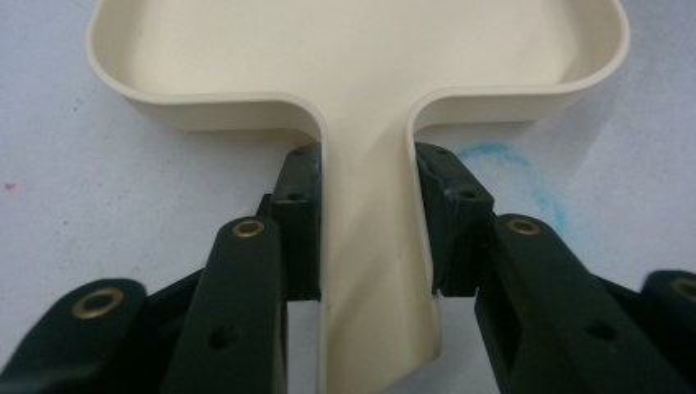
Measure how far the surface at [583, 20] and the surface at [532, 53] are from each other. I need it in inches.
About 0.9 inches, straight-line.
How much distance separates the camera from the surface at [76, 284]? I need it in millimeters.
About 125 millimeters from the camera.
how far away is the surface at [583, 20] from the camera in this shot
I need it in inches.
It's 4.8 inches away.
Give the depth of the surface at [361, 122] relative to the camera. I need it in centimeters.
11.6 centimeters or so.
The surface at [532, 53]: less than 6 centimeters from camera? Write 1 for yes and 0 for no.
0
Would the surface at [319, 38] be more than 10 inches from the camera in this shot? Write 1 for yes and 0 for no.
0
